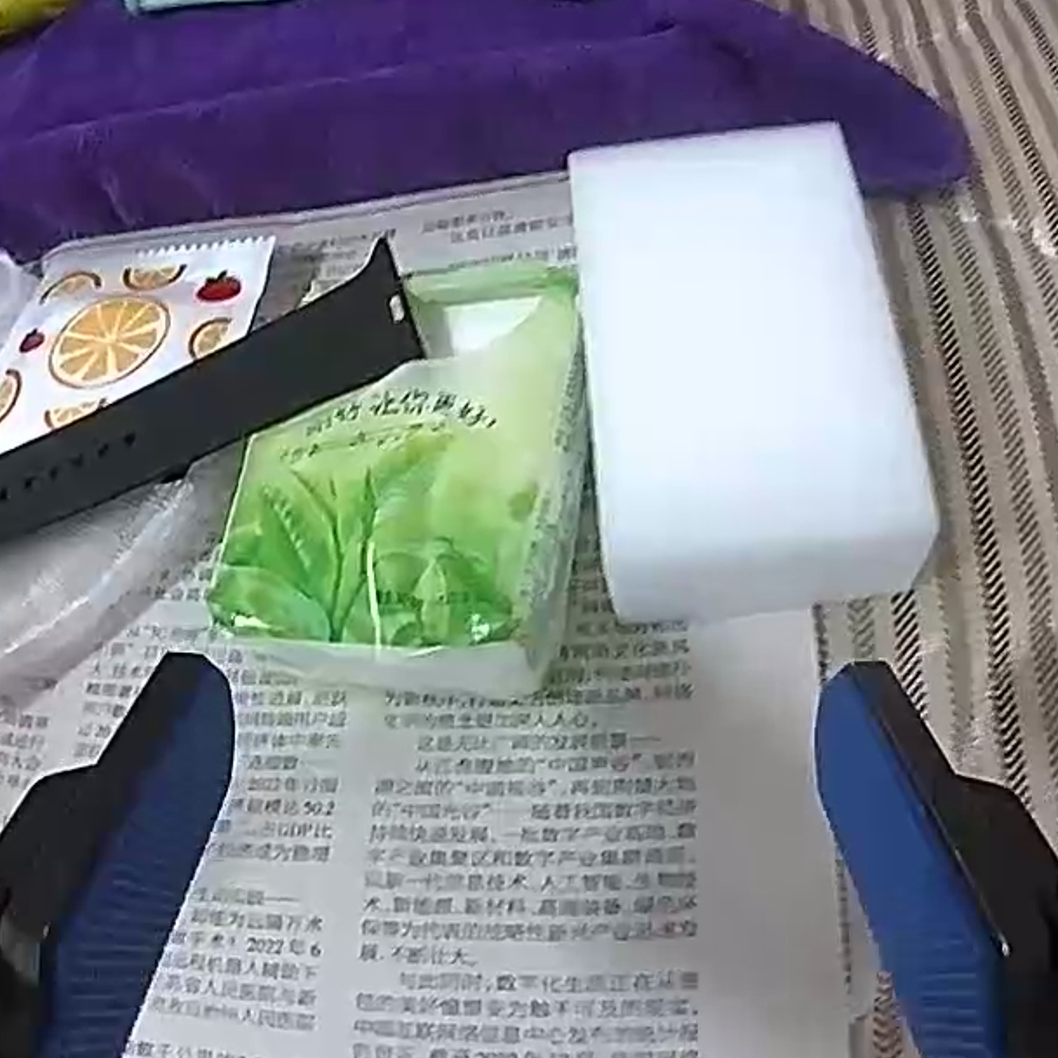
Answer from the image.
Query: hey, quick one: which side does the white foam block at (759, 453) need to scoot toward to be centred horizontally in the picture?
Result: Left
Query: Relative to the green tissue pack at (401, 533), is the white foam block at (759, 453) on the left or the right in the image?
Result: Right
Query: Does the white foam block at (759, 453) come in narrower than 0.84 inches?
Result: No
